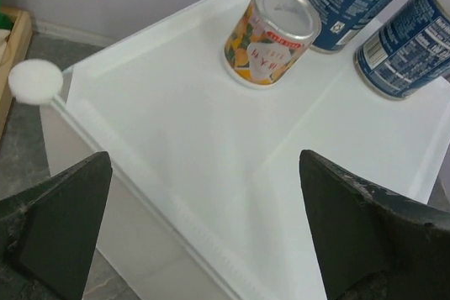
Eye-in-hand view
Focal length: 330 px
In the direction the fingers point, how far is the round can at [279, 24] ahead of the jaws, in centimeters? 14.5cm forward.
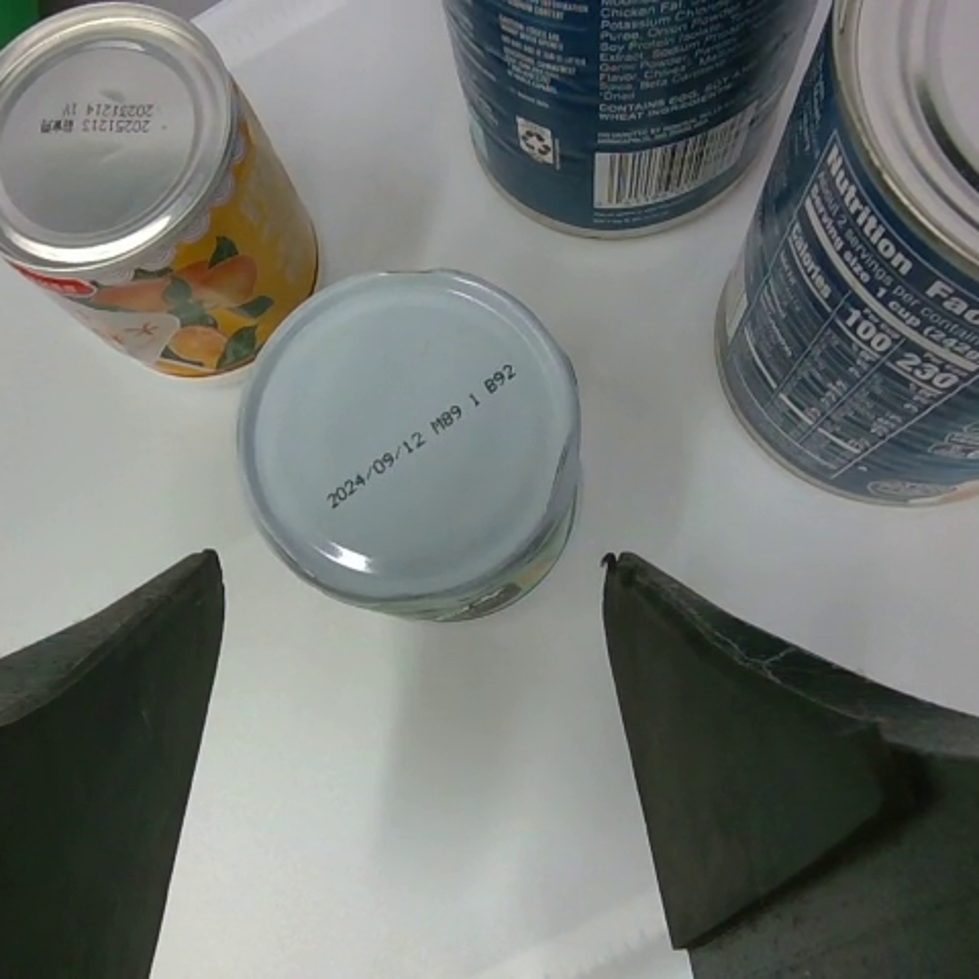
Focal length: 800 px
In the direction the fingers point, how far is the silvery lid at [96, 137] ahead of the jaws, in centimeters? 8.6cm forward.
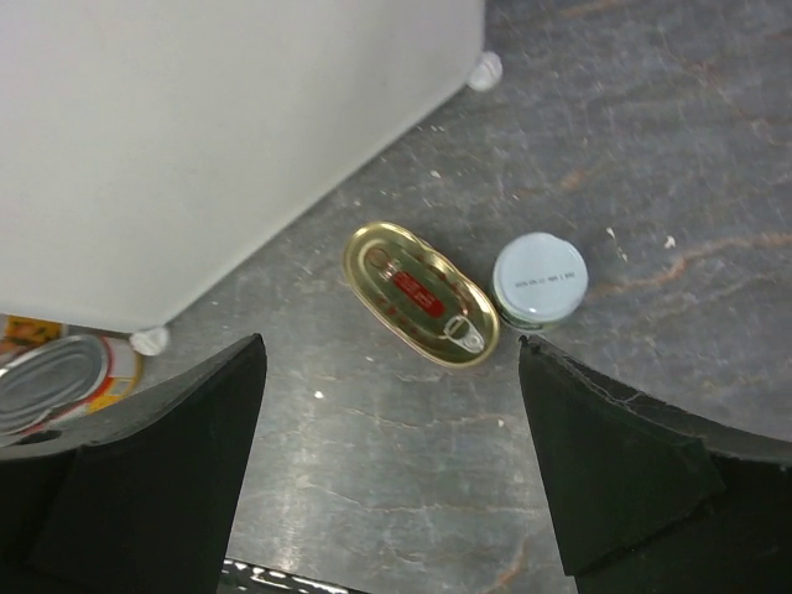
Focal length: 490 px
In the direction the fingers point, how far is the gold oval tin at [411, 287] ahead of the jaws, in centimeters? 17.1cm forward.
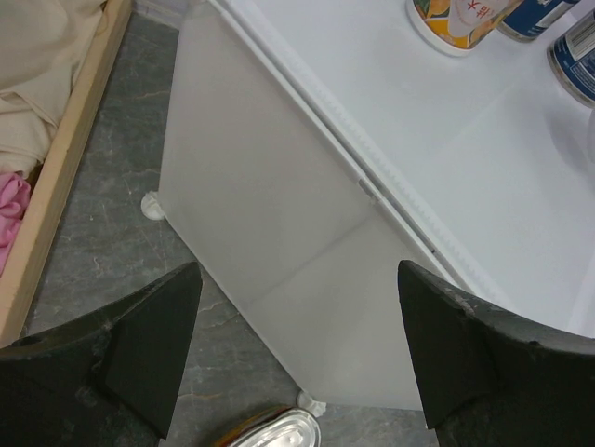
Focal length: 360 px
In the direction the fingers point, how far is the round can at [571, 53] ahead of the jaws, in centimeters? 24.8cm forward.
